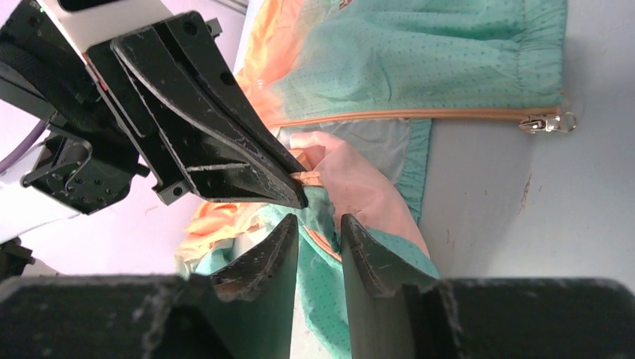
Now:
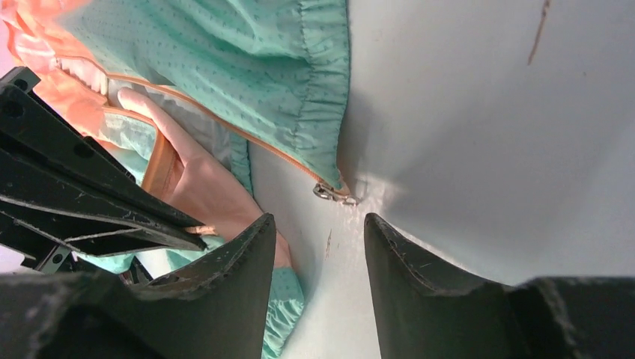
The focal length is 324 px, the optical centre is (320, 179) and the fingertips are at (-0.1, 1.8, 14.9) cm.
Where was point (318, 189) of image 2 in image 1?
[529, 121]
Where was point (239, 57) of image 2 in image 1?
[455, 38]
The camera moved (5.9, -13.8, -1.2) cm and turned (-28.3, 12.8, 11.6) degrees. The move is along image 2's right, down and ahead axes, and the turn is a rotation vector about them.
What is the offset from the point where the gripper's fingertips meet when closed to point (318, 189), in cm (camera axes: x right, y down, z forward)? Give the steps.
In image 1: (529, 121)
Lens distortion: small
With the camera's turn undone = (529, 121) rotated by (28.3, -12.8, -11.6) degrees = (443, -102)
Shift in y = -102 − 189 = -291 px
Pixels from centre = -102 − 179 = -281 px
Depth = (focal length × move down − pixels from centre × move ahead) ÷ shift = (324 × (-13.8) − (-281) × (-1.2)) ÷ (-291) = (-4471.2 − 337.2) ÷ (-291) = -4808.4 ÷ (-291) = 16.5 cm
Right of the camera = (x − centre x) × depth ÷ focal length = (318 − 320) × 16.5 ÷ 324 = -0.1 cm
Down from the camera = (y − centre y) × depth ÷ focal length = (189 − 179) × 16.5 ÷ 324 = 0.5 cm
From the fingertips = (right, down, depth) − fingertips = (-0.1, 0.5, 16.5) − (-0.1, 1.8, 14.9) = (0.0, -1.3, 1.6) cm
If I closed now, would that point be between the fingertips? no
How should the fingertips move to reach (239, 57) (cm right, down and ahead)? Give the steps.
In image 1: (455, 38)
Lens distortion: small
With the camera's turn undone = (455, 38) rotated by (28.3, -12.8, -11.6) degrees = (356, -240)
Shift in y = -240 − 57 = -297 px
Pixels from centre = -240 − 179 = -419 px
Depth = (focal length × move down − pixels from centre × move ahead) ÷ shift = (324 × (-13.8) − (-419) × (-1.2)) ÷ (-297) = (-4471.2 − 502.8) ÷ (-297) = -4974 ÷ (-297) = 16.7 cm
Right of the camera = (x − centre x) × depth ÷ focal length = (239 − 320) × 16.7 ÷ 324 = -4.2 cm
Down from the camera = (y − centre y) × depth ÷ focal length = (57 − 179) × 16.7 ÷ 324 = -6.3 cm
From the fingertips = (right, down, depth) − fingertips = (-4.2, -6.3, 16.7) − (-0.1, 1.8, 14.9) = (-4.1, -8.1, 1.8) cm
If I closed now, would that point be between the fingertips? no
